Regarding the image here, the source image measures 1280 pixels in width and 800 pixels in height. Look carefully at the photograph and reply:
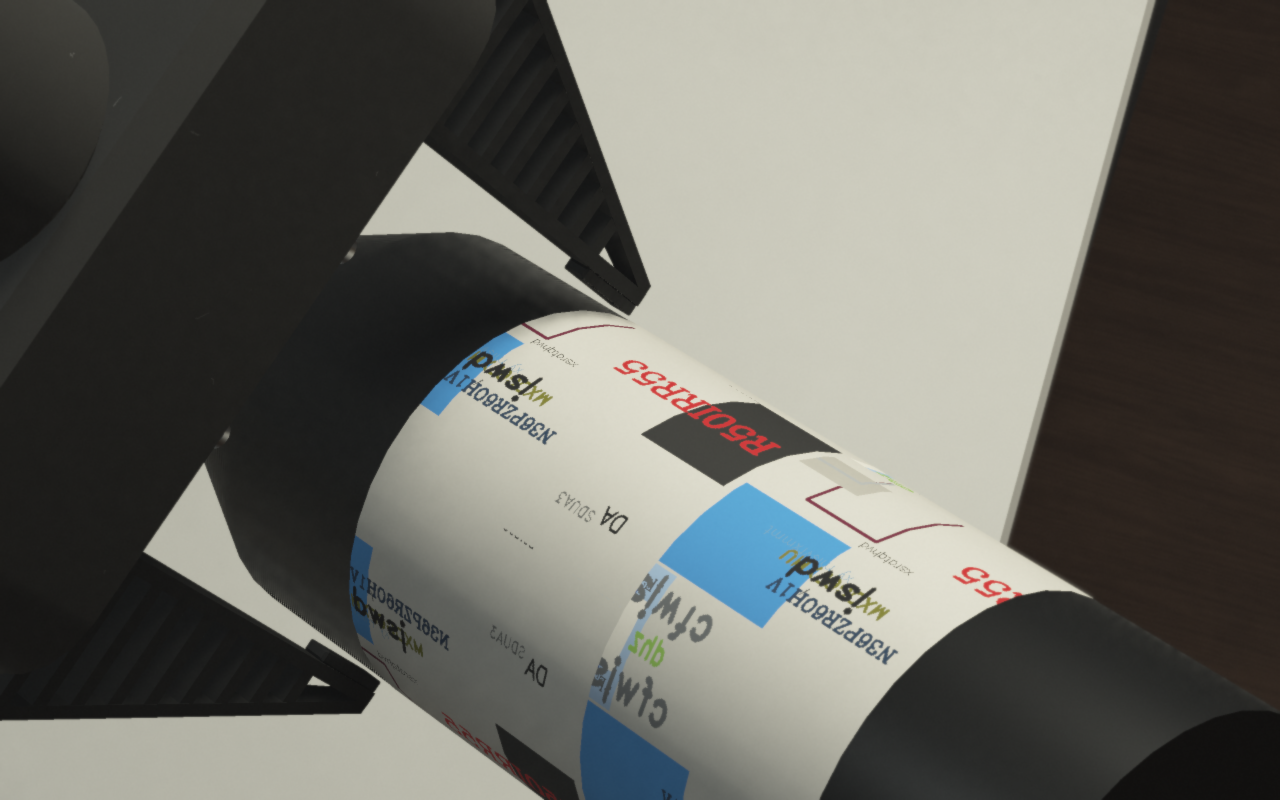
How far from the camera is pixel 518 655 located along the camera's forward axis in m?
0.606

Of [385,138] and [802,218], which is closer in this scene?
[385,138]

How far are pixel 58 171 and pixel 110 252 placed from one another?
0.015 meters

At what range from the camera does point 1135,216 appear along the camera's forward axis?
1842 millimetres

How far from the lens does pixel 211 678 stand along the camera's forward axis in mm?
624

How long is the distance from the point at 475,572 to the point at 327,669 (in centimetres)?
4.0

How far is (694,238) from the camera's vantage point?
976 mm

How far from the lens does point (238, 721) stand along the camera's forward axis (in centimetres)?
92.7

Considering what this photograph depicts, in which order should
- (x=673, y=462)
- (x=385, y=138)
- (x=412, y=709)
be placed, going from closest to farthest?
(x=385, y=138) < (x=673, y=462) < (x=412, y=709)

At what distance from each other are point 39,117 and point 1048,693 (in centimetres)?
16.7

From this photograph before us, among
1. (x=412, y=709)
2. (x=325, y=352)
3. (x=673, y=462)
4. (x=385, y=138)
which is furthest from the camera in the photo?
(x=412, y=709)

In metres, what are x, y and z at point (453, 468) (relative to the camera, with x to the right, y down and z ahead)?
(-0.031, 0.011, 0.622)

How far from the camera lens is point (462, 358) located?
0.634 meters

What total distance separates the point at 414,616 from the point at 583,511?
1.56 inches

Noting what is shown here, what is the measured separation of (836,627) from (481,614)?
68 millimetres

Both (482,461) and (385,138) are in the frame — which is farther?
(482,461)

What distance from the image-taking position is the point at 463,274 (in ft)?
2.148

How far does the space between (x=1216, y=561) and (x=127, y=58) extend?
50.78 inches

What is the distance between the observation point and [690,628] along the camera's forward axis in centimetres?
58.4

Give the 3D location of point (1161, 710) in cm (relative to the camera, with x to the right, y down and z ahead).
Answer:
(7.6, 4.5, 54.8)

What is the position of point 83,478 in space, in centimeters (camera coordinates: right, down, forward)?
(-8.1, 1.1, 55.2)

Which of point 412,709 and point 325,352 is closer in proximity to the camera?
point 325,352

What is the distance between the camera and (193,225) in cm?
54.6
